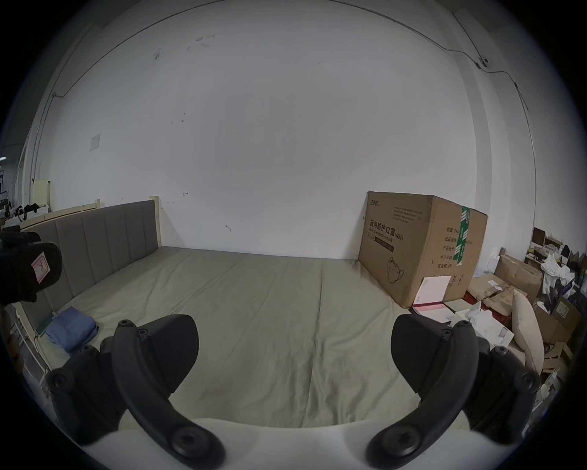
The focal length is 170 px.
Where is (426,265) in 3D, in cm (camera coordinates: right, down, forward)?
(55.2, 12.3, 57.8)

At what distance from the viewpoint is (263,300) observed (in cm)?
65.1

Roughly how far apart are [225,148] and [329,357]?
120.0cm

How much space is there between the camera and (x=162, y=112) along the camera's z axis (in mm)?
855

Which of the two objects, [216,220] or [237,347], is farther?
[216,220]

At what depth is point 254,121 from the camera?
0.948 metres

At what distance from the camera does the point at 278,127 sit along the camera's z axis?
967 millimetres

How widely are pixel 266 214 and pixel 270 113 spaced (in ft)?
2.199

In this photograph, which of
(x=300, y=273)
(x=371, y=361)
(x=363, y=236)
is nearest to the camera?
(x=371, y=361)

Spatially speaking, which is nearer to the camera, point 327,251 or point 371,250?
point 371,250

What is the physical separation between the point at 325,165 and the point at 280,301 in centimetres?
84.5

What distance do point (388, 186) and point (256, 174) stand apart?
89.5 cm

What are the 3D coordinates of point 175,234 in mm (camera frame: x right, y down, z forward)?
(-867, -9, 1096)

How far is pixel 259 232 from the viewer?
3.687 ft

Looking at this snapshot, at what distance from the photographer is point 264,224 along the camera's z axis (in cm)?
111.3

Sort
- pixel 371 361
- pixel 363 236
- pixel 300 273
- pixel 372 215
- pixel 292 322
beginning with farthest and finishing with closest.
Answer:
pixel 363 236, pixel 372 215, pixel 300 273, pixel 292 322, pixel 371 361

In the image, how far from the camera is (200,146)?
3.156ft

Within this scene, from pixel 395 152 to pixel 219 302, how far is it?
1368 mm

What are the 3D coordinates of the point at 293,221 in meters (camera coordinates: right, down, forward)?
(0.001, -0.089, 1.120)

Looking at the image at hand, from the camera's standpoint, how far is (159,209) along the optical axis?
1.042 metres

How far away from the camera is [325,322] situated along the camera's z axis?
1.800 feet

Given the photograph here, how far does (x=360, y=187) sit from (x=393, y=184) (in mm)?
258

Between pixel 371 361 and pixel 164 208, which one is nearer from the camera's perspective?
pixel 371 361
